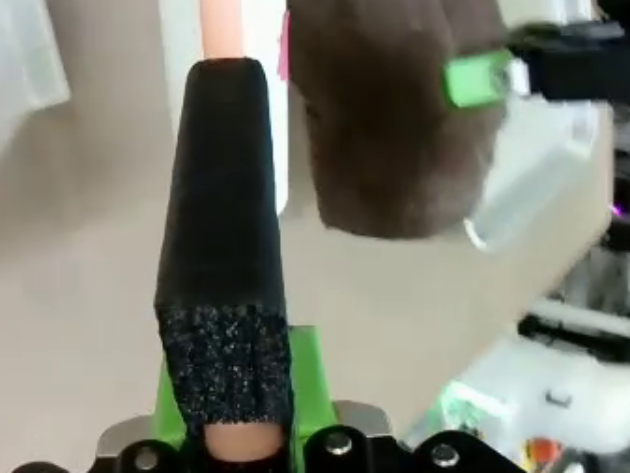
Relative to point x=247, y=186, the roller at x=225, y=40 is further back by 1.6 in.
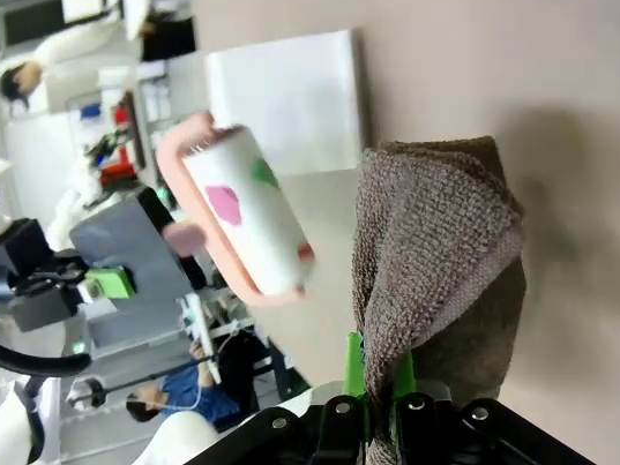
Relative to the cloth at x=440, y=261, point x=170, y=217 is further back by 5.7 in.
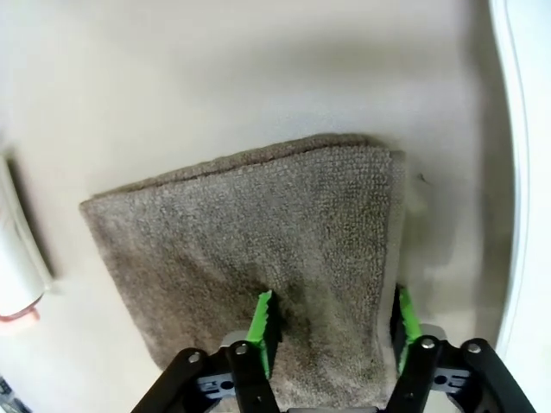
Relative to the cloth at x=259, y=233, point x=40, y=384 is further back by 6.8 in.
